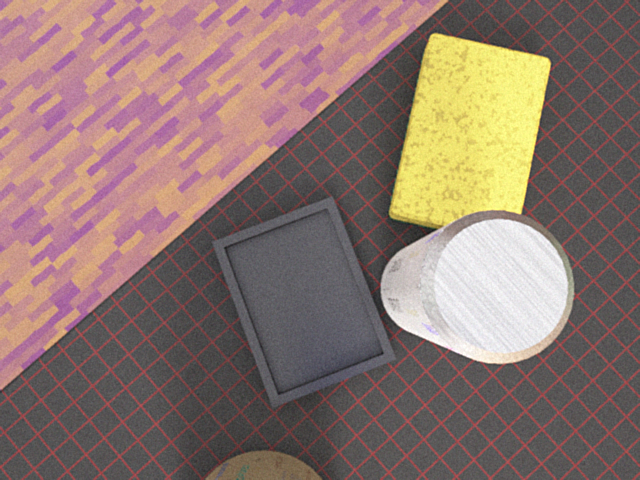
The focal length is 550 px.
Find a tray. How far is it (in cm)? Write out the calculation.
Location: (303, 301)
Edges: (270, 220), (334, 383)
Apparent size = √((334 − 270)² + (383 − 220)²) = 175 px
True size ≈ 9.8 cm
Depth = focal length × true size / apparent size = 550 × 9.8 / 175 = 30.8 cm
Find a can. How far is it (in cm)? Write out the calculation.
Location: (482, 287)
Edges: (452, 349), (511, 212)
Apparent size = √((511 − 452)² + (349 − 212)²) = 149 px
True size ≈ 5.1 cm
Depth = focal length × true size / apparent size = 550 × 5.1 / 149 = 18.8 cm
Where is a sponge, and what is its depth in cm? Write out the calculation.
Location: (468, 132)
Edges: (407, 125), (532, 152)
Apparent size = √((532 − 407)² + (152 − 125)²) = 128 px
True size ≈ 7.0 cm
Depth = focal length × true size / apparent size = 550 × 7.0 / 128 = 30.1 cm
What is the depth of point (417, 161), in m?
0.300
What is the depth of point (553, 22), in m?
0.333
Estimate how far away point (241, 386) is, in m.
0.313
